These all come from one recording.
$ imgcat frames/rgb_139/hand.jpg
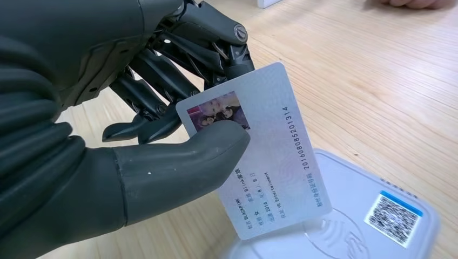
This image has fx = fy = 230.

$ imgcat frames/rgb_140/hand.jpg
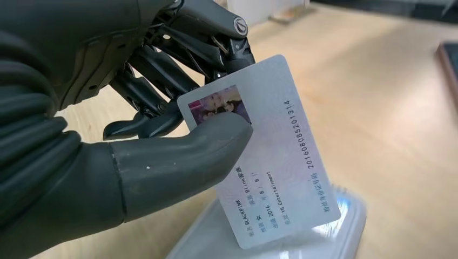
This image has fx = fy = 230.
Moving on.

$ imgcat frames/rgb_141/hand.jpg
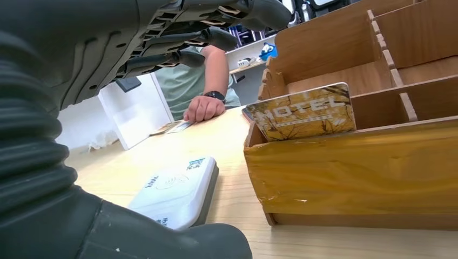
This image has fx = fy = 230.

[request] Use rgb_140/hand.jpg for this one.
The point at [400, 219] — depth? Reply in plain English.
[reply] The distance from the camera to the point at [400, 219] is 13.9 cm.
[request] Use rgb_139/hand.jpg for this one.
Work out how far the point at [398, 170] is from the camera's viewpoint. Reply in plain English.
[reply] The range from the camera to the point at [398, 170] is 16.0 cm.
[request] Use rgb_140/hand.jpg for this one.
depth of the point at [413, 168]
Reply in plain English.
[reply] The point at [413, 168] lies at roughly 16.3 cm from the camera.
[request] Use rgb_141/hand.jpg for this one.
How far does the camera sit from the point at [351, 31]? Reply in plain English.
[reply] The camera depth at the point at [351, 31] is 23.1 cm.
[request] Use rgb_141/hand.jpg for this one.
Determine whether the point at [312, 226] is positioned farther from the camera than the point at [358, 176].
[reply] yes
